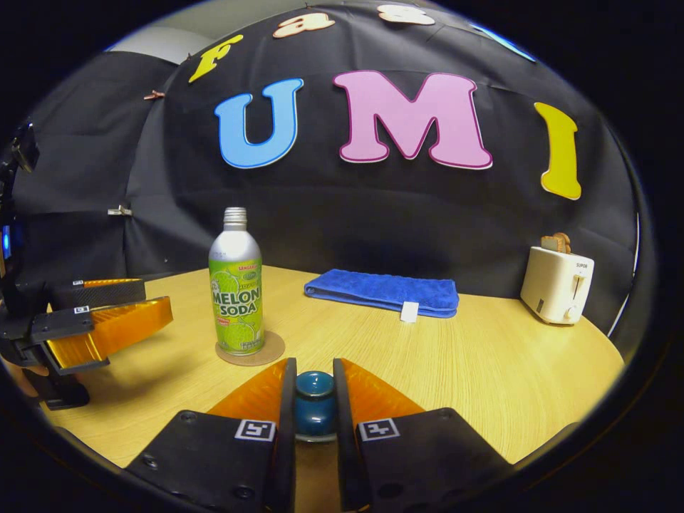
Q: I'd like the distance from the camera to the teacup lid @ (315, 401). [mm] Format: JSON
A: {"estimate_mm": 94}
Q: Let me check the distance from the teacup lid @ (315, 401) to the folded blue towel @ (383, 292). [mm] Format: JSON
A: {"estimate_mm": 460}
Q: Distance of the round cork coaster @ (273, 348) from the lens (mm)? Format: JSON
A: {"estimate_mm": 294}
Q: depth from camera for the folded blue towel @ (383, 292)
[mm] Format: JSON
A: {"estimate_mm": 540}
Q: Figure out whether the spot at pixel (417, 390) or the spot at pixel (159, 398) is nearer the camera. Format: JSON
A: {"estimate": "spot at pixel (159, 398)"}
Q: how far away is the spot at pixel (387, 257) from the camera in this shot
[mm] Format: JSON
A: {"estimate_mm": 645}
